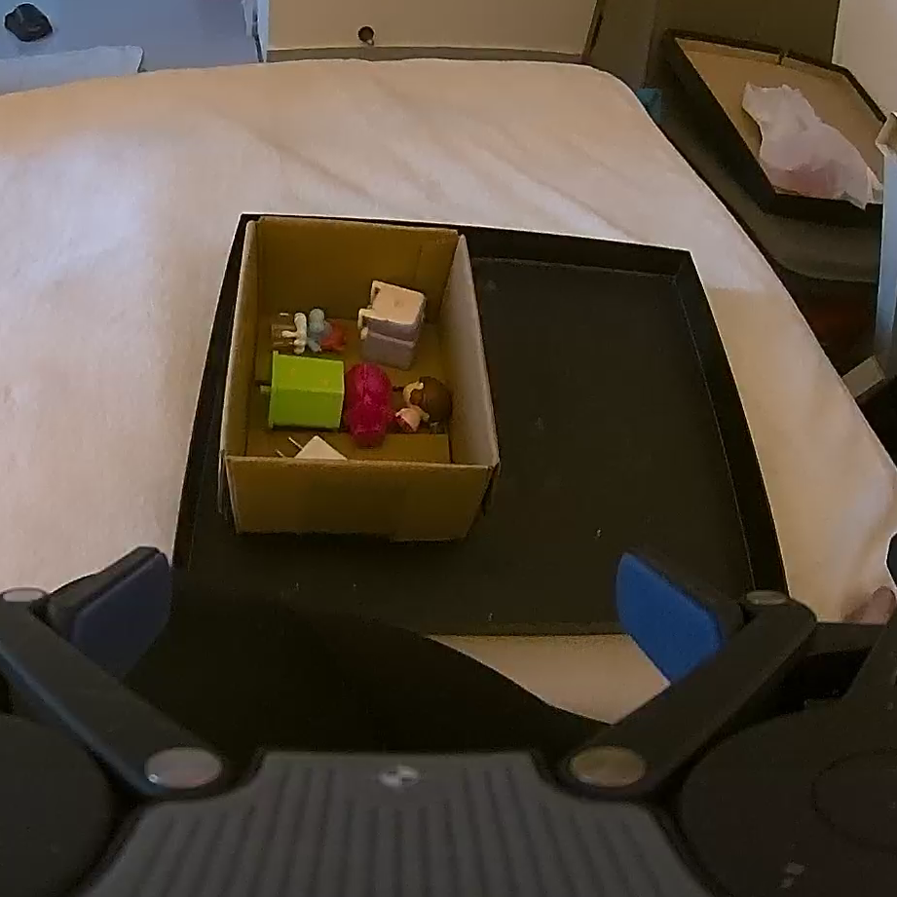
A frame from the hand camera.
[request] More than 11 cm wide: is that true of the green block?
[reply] No
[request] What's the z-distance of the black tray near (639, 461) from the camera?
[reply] 49.4 cm
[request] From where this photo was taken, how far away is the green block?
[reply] 44.5 cm
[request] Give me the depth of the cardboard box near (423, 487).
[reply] 37.9 cm
